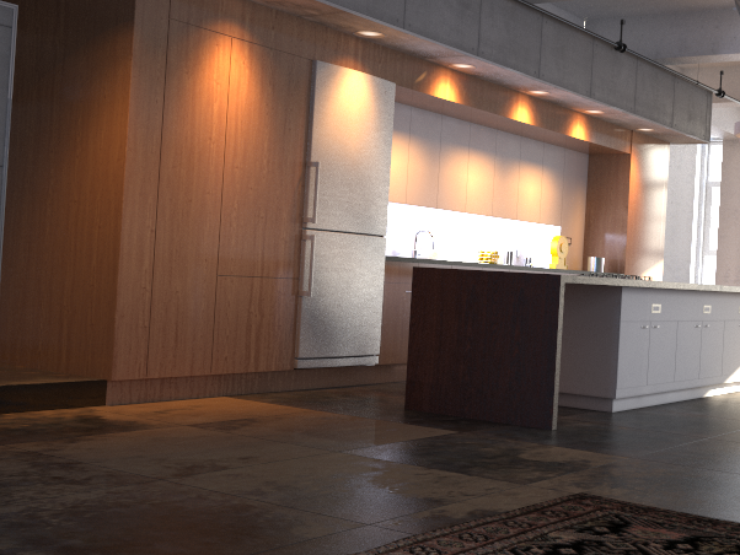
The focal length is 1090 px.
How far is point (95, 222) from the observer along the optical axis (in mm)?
7002

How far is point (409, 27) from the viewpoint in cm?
816

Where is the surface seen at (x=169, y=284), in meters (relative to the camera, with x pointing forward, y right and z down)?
(7.16, -1.27, 0.04)

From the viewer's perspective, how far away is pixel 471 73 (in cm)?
956

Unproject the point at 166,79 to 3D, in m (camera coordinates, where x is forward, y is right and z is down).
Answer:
(7.05, -1.27, -1.25)

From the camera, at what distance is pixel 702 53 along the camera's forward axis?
37.7ft

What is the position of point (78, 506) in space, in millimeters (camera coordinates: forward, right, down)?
(4132, -1051, 833)

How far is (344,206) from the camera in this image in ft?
27.4

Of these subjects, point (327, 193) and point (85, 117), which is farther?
point (327, 193)

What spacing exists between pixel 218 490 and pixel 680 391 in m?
5.17

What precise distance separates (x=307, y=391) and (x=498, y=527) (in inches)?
172

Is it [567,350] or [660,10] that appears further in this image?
[660,10]

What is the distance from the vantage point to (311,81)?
809cm

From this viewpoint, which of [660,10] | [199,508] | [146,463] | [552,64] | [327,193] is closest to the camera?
[199,508]

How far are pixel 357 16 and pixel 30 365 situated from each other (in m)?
3.22

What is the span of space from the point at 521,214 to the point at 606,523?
7.71 metres

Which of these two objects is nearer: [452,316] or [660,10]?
[452,316]

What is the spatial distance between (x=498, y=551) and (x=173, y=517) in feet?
3.91

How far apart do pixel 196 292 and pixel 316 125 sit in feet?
5.29

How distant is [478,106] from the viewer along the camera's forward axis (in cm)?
981

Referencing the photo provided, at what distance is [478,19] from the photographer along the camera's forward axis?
8870 millimetres

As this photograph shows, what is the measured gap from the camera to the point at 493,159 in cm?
1104

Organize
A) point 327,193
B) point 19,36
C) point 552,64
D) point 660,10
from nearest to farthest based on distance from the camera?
point 19,36 → point 327,193 → point 552,64 → point 660,10
